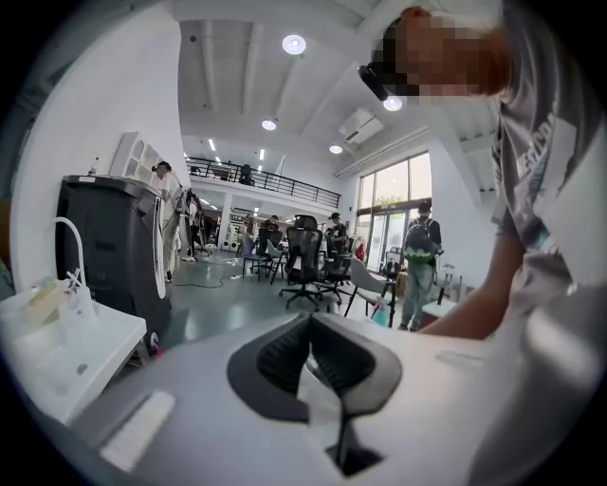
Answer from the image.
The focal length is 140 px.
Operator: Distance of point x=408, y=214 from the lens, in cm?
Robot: 419.4 cm
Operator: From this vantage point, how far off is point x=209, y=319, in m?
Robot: 1.135 m
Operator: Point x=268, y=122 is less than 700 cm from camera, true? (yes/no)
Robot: Yes
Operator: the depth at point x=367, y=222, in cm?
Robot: 581.7 cm
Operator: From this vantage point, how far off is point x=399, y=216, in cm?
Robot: 450.2 cm
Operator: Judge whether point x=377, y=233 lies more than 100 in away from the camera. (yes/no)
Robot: Yes
